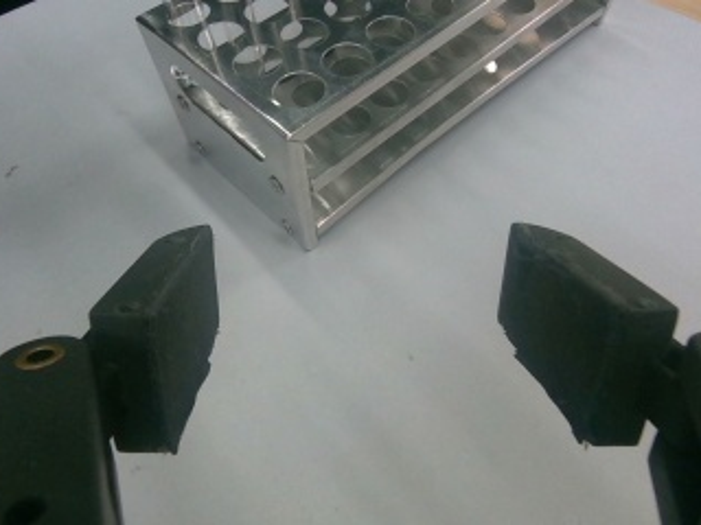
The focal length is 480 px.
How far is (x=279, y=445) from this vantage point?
0.177 meters

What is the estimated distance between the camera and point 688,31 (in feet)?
0.966

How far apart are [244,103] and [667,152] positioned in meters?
0.212

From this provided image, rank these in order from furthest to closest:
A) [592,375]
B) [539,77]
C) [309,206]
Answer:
[539,77], [309,206], [592,375]

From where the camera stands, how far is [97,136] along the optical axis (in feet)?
0.858

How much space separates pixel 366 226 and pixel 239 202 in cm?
6.5

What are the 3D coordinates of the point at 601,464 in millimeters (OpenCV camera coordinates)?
(89, 72, 173)

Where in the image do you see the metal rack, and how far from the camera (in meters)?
(301, 121), 0.161 meters

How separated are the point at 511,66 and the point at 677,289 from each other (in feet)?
0.454

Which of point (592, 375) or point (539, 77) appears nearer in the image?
point (592, 375)

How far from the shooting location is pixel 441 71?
0.714ft

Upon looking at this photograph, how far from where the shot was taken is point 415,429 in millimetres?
180

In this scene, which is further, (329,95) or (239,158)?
(239,158)

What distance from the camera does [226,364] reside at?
19.3cm

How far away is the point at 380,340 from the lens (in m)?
0.198

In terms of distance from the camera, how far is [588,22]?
11.38 inches

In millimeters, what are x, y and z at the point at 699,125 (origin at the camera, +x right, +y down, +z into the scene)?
(181, -71, 255)
